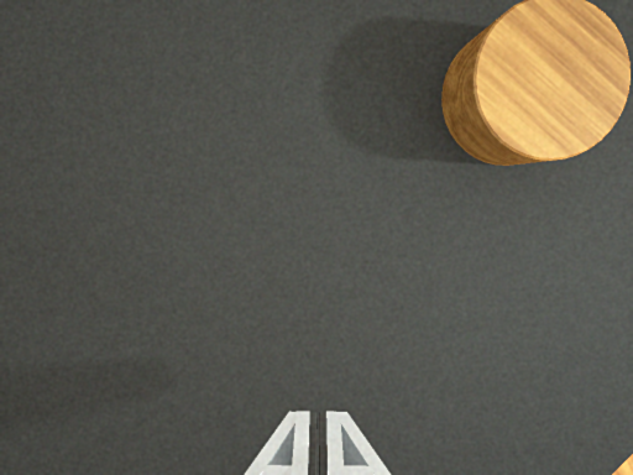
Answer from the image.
How far away does the spot at pixel column 202, row 225 sit from the point where this was shot? [centimetres]

13.6

The spot at pixel column 594, row 170 — depth? [centimetres]

14.1

What's the depth of the spot at pixel column 467, row 118 in this frame? [centimetres]

12.1

How far into the scene is the cylinder at pixel column 538, row 83, counting from the camera? [centimetres]

11.2

Depth reading at the spot at pixel column 237, row 464? [centimetres]

14.4

Which is nearer to us in this shot, the spot at pixel column 472, row 67 or the spot at pixel column 22, row 434?

spot at pixel column 472, row 67

